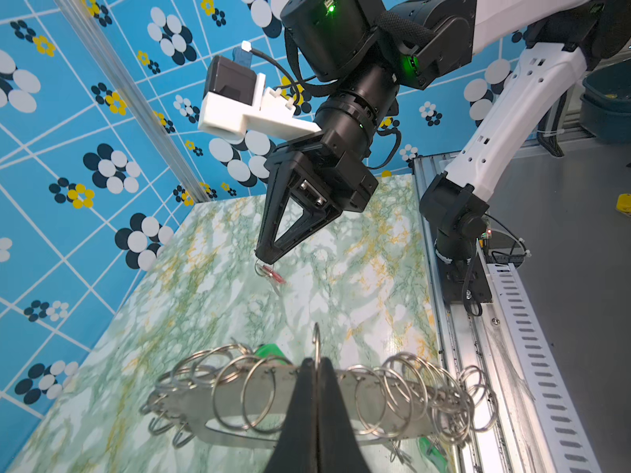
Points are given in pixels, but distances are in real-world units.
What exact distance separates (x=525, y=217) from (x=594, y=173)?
180 mm

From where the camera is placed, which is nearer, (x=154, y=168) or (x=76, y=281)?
(x=76, y=281)

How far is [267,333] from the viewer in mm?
497

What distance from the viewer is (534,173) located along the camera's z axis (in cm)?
56.4

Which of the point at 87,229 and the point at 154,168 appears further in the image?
the point at 154,168

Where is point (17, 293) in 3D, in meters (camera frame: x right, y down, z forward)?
(-0.569, 0.100, 0.510)

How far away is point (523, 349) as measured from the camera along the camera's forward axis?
0.370 m

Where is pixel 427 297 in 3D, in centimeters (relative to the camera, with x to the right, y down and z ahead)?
(19.0, 9.4, 45.6)

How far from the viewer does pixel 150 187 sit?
77.6 cm

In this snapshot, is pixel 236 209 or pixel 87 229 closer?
pixel 87 229

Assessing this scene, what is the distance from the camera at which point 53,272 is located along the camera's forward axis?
560 mm

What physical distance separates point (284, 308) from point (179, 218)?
1.832ft

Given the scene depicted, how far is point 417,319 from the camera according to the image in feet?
1.430

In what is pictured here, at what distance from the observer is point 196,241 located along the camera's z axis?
758 mm

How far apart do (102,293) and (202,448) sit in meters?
0.457

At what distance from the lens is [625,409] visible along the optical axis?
0.306 meters

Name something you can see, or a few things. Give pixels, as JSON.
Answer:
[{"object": "flat grey crescent plate", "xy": [260, 388]}]

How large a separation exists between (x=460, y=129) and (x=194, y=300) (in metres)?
0.747
